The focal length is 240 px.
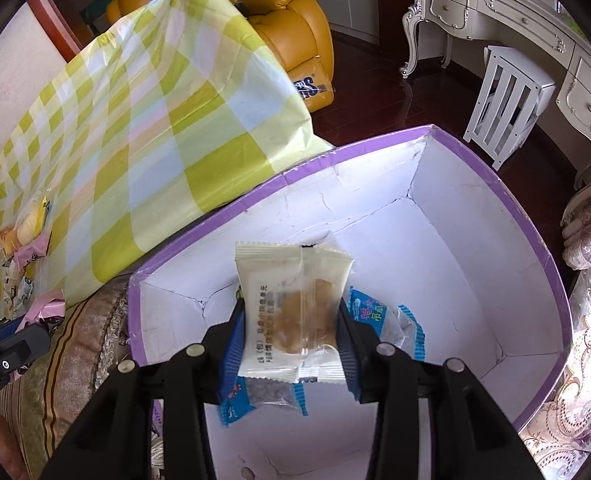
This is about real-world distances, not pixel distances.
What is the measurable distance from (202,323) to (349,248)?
184 mm

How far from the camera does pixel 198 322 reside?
0.238 m

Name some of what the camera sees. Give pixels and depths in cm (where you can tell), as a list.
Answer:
- purple-rimmed box [527, 231]
- white packet [293, 301]: 10.8 cm

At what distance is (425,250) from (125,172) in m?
0.324

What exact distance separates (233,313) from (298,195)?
121 millimetres

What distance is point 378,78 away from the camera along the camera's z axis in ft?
3.615

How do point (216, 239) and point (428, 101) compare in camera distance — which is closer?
point (216, 239)

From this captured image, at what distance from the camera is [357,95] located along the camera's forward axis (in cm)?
105.6

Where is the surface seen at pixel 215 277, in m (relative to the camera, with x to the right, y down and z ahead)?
(-0.083, 0.039, 0.236)

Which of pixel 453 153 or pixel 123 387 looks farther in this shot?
pixel 453 153

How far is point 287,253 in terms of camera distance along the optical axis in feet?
0.410

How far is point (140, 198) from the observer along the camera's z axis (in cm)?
16.3

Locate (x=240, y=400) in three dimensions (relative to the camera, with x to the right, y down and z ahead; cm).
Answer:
(-4.9, 14.4, 17.8)

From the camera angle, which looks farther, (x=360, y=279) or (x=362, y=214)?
(x=362, y=214)

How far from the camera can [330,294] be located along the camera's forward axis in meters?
0.109

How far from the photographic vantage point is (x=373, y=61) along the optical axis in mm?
1198

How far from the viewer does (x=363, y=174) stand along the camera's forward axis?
203 mm

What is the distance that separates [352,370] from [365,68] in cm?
161.6
